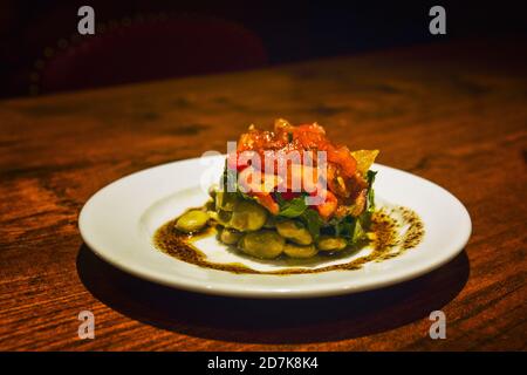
When you look at this picture and think about how far things are from the camera, which would you say is nearer, the spot at <1, 191> or the green bean at <262, 244>? The green bean at <262, 244>
When you look at this picture and think about how far things are from the camera, which would you say is nearer, the spot at <519, 157> or the spot at <467, 265>? The spot at <467, 265>
What's the camera's distance to the spot at <27, 297>? Roughly is fine. 0.61 m
For the log: distance between the green bean at <262, 244> and the spot at <519, 157>? Roughly is fine. 0.33 m
Q: distance between the spot at <1, 191> and the spot at <467, 265>? Roughly is fine. 0.36 m
